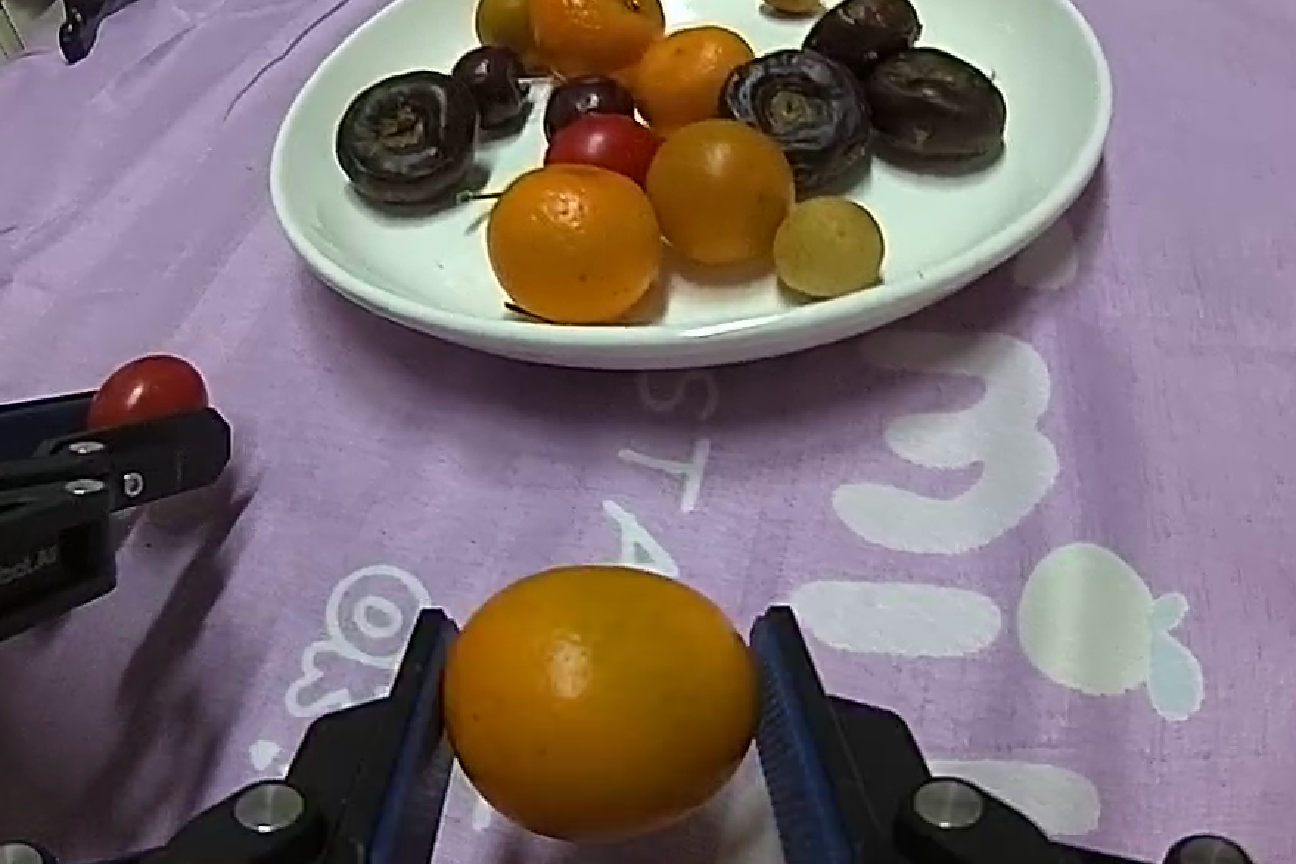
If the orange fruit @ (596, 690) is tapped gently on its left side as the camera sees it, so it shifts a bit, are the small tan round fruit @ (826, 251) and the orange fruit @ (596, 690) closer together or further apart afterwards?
closer together
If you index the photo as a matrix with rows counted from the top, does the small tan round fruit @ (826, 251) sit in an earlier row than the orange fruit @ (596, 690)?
yes
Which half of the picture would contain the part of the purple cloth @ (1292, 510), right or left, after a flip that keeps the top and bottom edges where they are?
left
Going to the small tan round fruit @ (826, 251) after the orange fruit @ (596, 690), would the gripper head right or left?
right
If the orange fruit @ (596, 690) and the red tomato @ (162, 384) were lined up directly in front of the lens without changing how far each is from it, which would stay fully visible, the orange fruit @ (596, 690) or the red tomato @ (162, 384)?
the orange fruit
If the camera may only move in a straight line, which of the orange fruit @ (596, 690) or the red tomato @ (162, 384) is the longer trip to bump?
the red tomato
